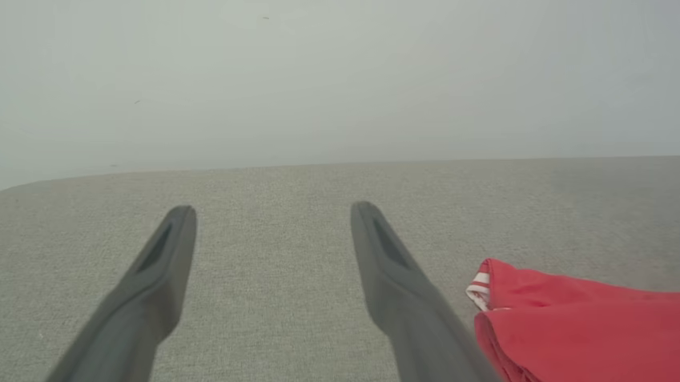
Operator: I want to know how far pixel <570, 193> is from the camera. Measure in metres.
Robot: I'd say 0.46 metres.
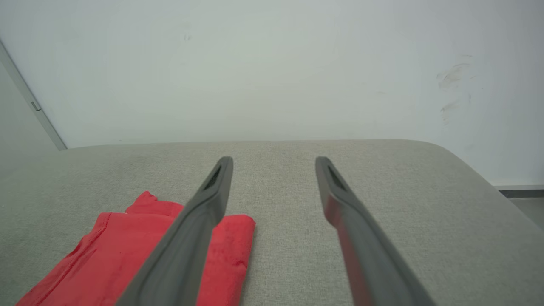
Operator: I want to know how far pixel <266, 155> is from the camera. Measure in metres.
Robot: I'd say 0.46 metres.
